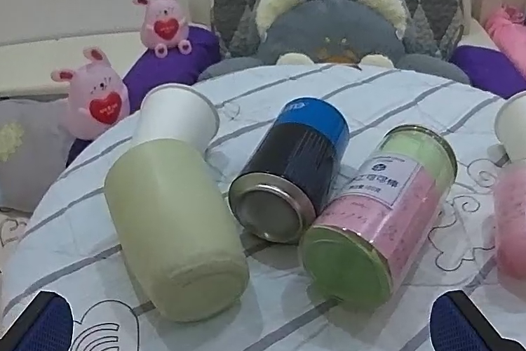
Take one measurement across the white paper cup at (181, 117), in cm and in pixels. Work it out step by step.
Physical size ≈ 6.8 cm
Opposite edges: (138, 114), (219, 121)
Size in pixels = √((219 - 138)² + (121 - 114)²) = 81 px
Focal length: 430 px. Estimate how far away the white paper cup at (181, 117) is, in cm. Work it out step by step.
Distance = focal length × physical size / size in pixels = 430 × 6.8 / 81 = 36.1 cm
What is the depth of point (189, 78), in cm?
88.1
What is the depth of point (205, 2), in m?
1.068
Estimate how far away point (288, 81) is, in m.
0.495
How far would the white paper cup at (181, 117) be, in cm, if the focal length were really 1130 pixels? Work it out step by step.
Distance = focal length × physical size / size in pixels = 1130 × 6.8 / 81 = 94.9 cm
